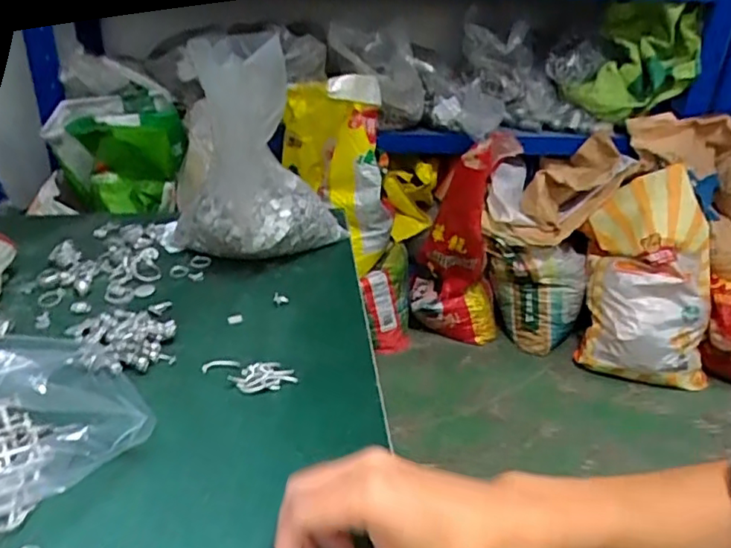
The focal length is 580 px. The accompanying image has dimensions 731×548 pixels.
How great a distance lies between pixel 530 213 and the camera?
1762 mm

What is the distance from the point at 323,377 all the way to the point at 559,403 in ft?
4.346

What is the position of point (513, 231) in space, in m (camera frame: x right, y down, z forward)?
(0.446, -0.129, 1.764)

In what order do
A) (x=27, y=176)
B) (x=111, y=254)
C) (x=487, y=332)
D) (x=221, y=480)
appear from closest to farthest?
(x=221, y=480)
(x=111, y=254)
(x=487, y=332)
(x=27, y=176)

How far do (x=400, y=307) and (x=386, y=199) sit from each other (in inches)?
13.32

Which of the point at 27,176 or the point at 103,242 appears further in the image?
the point at 27,176

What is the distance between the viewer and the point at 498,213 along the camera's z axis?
6.092 ft

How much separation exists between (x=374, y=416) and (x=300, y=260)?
0.243 metres

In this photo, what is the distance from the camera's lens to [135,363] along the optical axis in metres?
0.470

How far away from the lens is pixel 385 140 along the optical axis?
5.569 feet

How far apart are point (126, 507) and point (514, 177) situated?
164.4 centimetres

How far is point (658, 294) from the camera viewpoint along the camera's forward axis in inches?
65.06

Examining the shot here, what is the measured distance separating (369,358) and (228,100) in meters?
0.259

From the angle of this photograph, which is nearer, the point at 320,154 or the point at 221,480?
the point at 221,480

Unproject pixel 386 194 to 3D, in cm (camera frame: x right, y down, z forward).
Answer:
(6.5, -24.4, 179.7)

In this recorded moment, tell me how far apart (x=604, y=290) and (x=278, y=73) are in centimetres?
143.6

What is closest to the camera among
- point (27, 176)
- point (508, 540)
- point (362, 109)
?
point (508, 540)

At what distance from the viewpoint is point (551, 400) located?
164.1 cm

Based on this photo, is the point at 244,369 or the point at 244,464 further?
the point at 244,369

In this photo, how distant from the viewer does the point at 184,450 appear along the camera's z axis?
0.408 metres

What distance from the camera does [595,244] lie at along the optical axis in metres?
1.743

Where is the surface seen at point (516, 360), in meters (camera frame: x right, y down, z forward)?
(0.462, 0.266, 1.791)

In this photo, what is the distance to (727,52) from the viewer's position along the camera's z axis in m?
2.099
